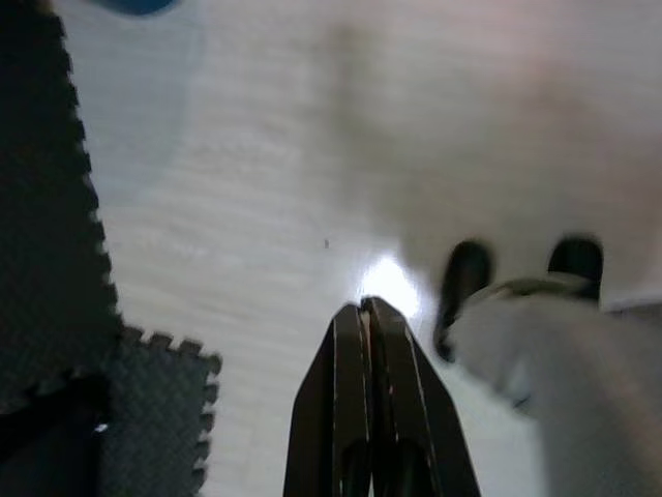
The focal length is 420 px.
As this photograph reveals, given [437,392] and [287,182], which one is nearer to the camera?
[437,392]

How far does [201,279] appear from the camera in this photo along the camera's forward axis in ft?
2.350

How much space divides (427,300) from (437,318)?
0.030 meters

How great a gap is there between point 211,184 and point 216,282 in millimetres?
163

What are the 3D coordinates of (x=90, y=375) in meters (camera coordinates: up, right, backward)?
(-0.231, -0.436, -0.744)

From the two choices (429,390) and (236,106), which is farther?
(236,106)

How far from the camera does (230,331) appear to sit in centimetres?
72.1

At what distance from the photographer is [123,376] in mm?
763

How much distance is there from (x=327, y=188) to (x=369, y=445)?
0.593 m

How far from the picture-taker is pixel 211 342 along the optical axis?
0.729 m

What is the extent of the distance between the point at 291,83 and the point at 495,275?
16.38 inches

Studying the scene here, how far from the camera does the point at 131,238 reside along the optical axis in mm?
734

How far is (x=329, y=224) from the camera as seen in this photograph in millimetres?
647

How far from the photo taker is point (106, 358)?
0.732m

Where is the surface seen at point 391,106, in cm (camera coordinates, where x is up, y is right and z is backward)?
(20.0, 8.1, -60.3)

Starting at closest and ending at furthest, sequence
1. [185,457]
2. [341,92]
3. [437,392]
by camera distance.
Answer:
[437,392] < [341,92] < [185,457]

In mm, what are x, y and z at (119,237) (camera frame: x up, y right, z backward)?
(14, -381, -741)

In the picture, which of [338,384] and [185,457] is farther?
[185,457]

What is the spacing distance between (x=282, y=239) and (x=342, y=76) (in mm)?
265

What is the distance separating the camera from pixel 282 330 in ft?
2.260

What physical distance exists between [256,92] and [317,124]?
11.1 centimetres

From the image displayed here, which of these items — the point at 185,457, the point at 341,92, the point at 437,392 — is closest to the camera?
the point at 437,392

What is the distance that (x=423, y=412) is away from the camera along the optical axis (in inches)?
2.78
